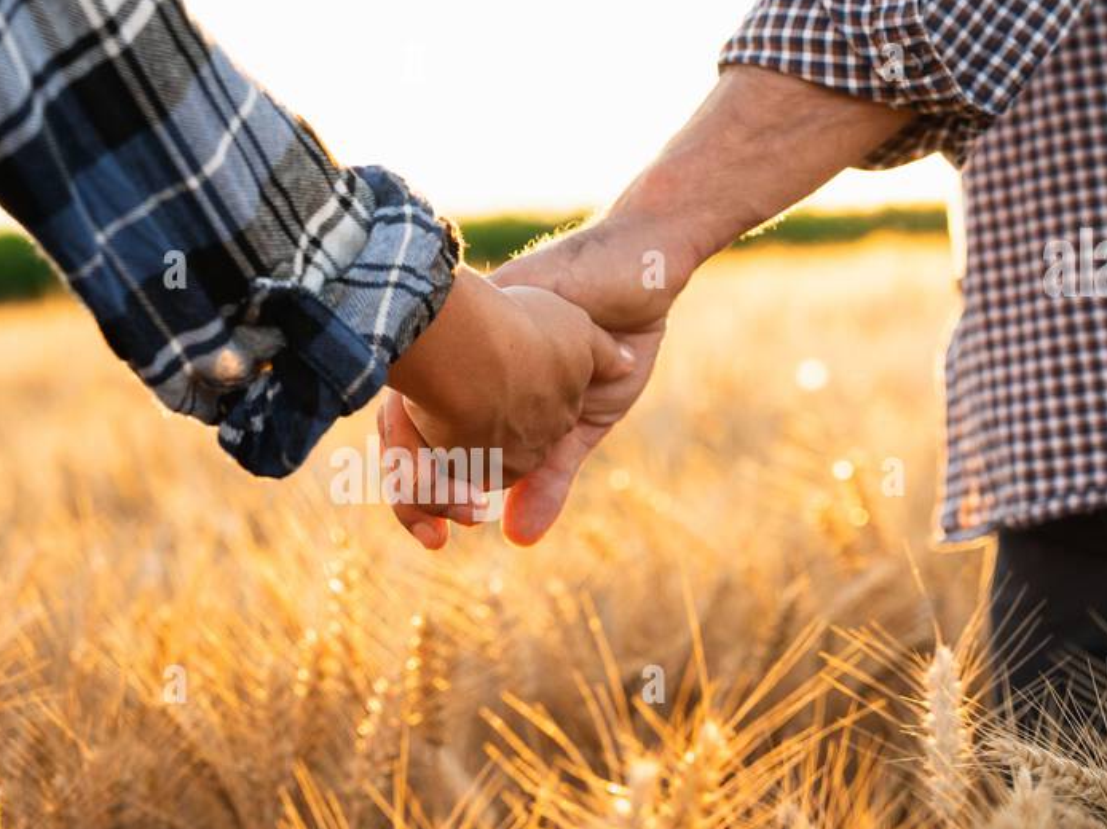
- how long is the shirt cuff @ (327,326)
Give it in cm.
= 13.0
